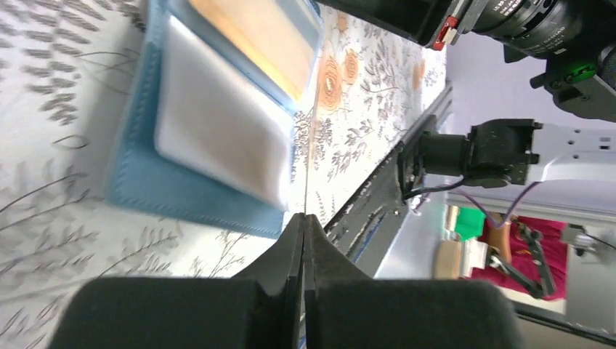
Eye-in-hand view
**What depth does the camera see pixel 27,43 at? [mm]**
88

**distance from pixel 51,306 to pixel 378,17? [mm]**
207

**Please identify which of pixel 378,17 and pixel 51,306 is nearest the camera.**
pixel 51,306

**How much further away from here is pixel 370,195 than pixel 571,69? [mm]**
108

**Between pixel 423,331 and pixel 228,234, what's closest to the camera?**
pixel 423,331

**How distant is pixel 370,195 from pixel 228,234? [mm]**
203

